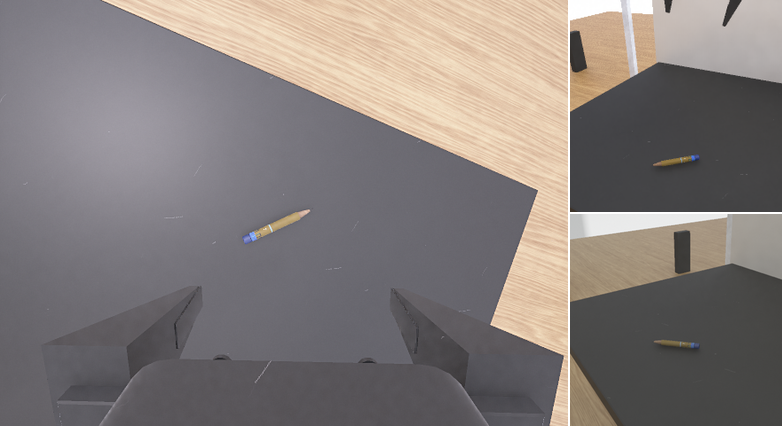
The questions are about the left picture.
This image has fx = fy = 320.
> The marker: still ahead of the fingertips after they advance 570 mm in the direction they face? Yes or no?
no
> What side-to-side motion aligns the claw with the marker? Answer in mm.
left by 28
